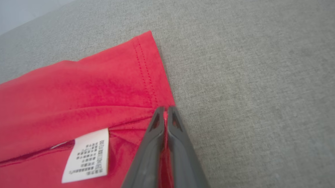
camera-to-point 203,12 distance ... 13.4 centimeters
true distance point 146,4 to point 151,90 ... 10.6 centimeters
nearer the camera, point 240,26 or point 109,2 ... point 240,26
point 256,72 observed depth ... 10.4 centimeters
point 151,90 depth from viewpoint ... 10.5 centimeters
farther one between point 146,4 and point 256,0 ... point 146,4
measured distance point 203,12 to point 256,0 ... 5.3 centimeters
